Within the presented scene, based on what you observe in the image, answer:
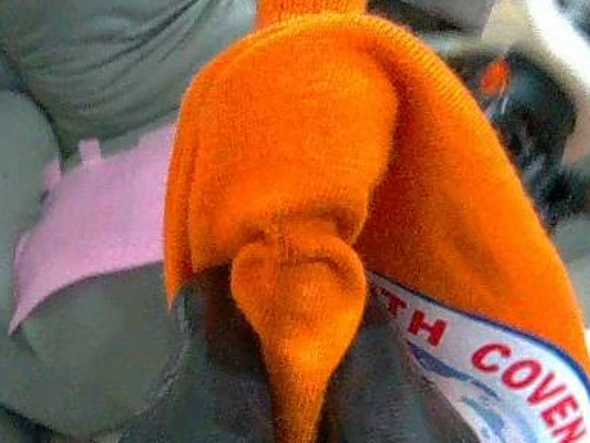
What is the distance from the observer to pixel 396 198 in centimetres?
8.7

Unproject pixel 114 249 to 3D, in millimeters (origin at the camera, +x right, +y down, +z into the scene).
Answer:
(-252, 38, 848)

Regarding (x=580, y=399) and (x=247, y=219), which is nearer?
(x=247, y=219)

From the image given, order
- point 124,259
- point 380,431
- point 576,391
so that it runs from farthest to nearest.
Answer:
1. point 124,259
2. point 576,391
3. point 380,431

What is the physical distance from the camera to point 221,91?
0.244 feet

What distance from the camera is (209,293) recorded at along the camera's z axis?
0.243 feet

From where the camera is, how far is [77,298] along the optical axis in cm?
83.0

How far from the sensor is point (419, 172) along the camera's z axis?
8.3 centimetres

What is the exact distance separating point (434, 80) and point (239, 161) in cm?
2.5

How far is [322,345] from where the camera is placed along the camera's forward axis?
66 mm

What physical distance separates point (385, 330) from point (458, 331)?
32mm

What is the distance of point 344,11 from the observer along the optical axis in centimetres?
8.2

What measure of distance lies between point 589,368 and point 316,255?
0.203 ft

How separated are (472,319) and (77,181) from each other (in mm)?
1031

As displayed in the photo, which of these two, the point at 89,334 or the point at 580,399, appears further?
the point at 89,334

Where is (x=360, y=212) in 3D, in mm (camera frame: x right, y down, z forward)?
(8, -1, 74)

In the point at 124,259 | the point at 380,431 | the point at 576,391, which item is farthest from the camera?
the point at 124,259

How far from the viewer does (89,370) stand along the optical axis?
0.904 meters

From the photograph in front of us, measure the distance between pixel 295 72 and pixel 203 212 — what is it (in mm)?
20

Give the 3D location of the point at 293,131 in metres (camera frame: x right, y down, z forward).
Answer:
(0.000, -0.010, 0.072)

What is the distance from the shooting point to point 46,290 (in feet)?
2.684

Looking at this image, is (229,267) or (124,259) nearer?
(229,267)
